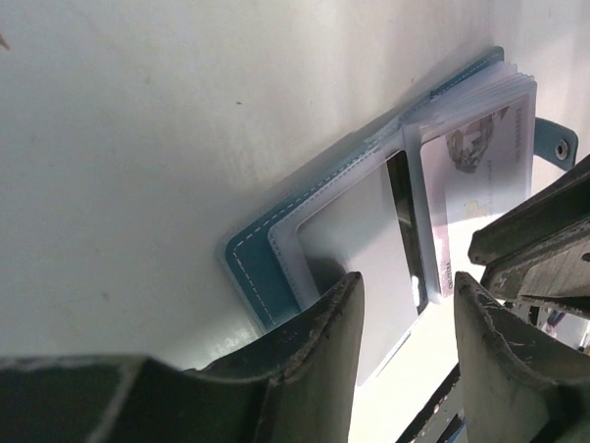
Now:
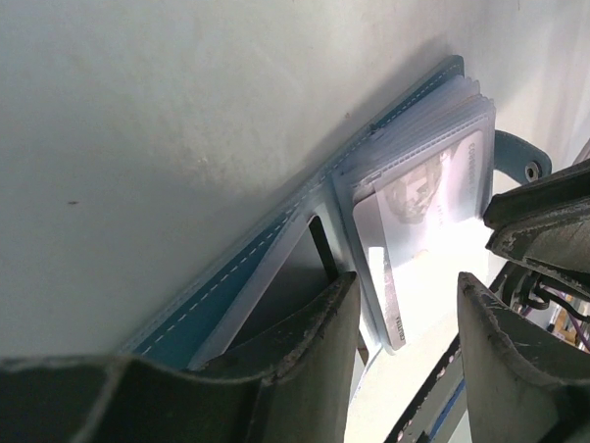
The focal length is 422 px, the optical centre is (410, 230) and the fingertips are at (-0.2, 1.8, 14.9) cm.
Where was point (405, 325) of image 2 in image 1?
[452, 269]
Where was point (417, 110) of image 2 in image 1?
[466, 82]
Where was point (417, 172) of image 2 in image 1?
[473, 126]
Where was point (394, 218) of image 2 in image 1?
[452, 163]
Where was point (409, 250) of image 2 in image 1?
[462, 197]
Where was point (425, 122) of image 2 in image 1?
[475, 91]
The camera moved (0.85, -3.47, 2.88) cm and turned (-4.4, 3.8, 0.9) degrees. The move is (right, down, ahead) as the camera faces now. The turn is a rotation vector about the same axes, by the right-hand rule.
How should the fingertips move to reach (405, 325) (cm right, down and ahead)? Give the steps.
Match in image 1: (452, 269)
Lens distortion: small
With the camera's turn undone = (452, 269) rotated by (4.4, -3.8, -0.9) degrees = (424, 236)
Shift in y = 236 - 325 = -89 px
Pixels from centre = 236 - 230 = 6 px
Depth = (focal length · move down - pixels from centre · move ahead) / shift = (422 · (-3.47) - 6 · 2.88) / (-89) = (-1464.34 - 17.28) / (-89) = -1481.62 / (-89) = 16.6 cm
Right of the camera = (x - centre x) · depth / focal length = (405 - 410) · 16.6 / 422 = -0.2 cm
Down from the camera = (y - centre y) · depth / focal length = (325 - 230) · 16.6 / 422 = 3.7 cm
Offset = (right, down, depth) - fingertips = (-0.2, 3.7, 16.6) - (-0.2, 1.8, 14.9) = (0.0, 1.9, 1.7) cm
Between the fingers? no
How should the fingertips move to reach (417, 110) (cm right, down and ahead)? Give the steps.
Match in image 1: (466, 82)
Lens distortion: small
With the camera's turn undone = (466, 82) rotated by (4.4, -3.8, -0.9) degrees = (436, 45)
Shift in y = 45 - 110 = -65 px
Pixels from centre = 45 - 230 = -185 px
Depth = (focal length · move down - pixels from centre · move ahead) / shift = (422 · (-3.47) - (-185) · 2.88) / (-65) = (-1464.34 - (-532.8)) / (-65) = -931.54 / (-65) = 14.3 cm
Right of the camera = (x - centre x) · depth / focal length = (417 - 410) · 14.3 / 422 = 0.2 cm
Down from the camera = (y - centre y) · depth / focal length = (110 - 230) · 14.3 / 422 = -4.1 cm
Offset = (right, down, depth) - fingertips = (0.2, -4.1, 14.3) - (-0.2, 1.8, 14.9) = (0.4, -5.9, -0.6) cm
Between the fingers? no
